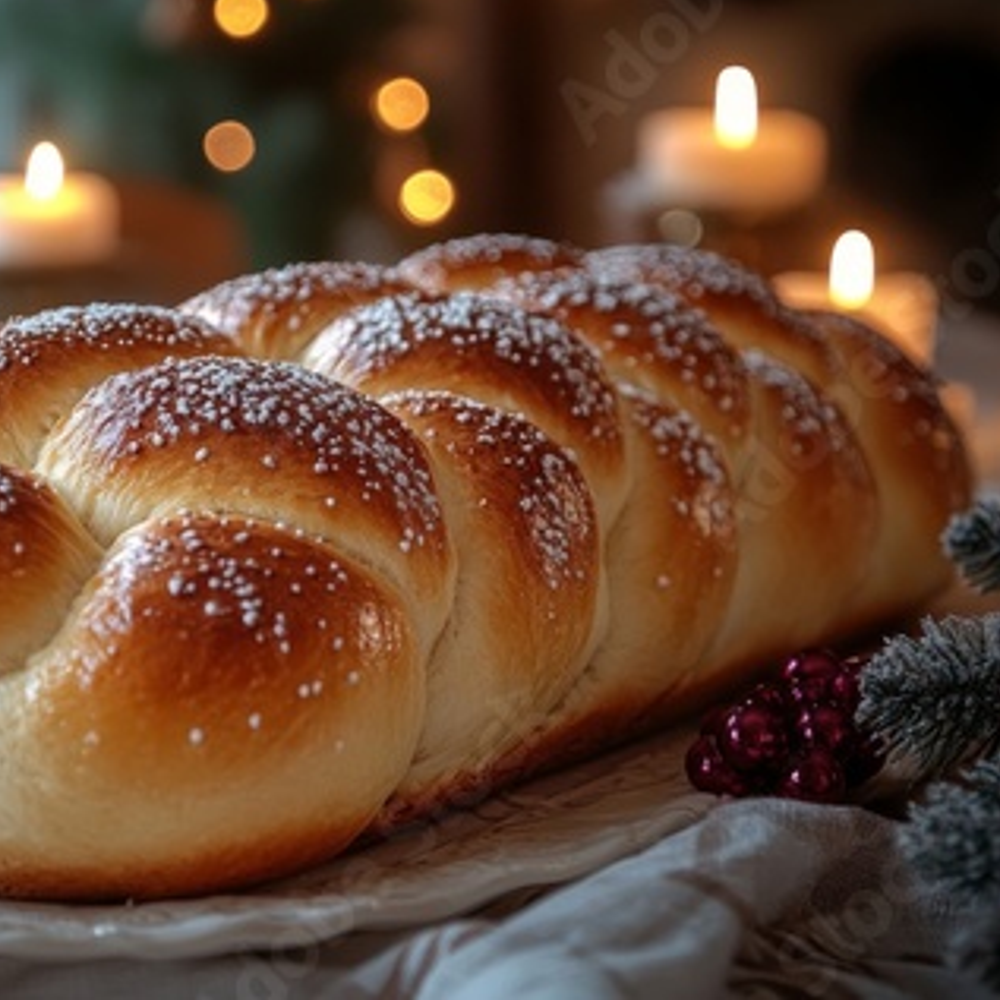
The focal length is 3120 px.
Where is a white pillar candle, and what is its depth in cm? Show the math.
Position in the image: (733, 152)
Edge pixels: (638, 149), (824, 156)
Span in the image = √((824 - 638)² + (156 - 149)²) = 186 px
Physical span ≈ 7.7 cm
Depth = focal length × physical span / span in the image = 3120 × 7.7 / 186 = 129.2 cm
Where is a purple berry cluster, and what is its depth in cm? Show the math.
Position in the image: (787, 736)
Edge pixels: (689, 774), (856, 708)
Span in the image = √((856 - 689)² + (774 - 708)²) = 180 px
Physical span ≈ 4.0 cm
Depth = focal length × physical span / span in the image = 3120 × 4.0 / 180 = 69.3 cm
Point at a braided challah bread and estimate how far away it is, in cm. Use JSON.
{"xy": [304, 559], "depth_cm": 63.9}
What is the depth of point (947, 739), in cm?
65.3
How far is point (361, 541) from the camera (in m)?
0.65
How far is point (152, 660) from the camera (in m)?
0.62
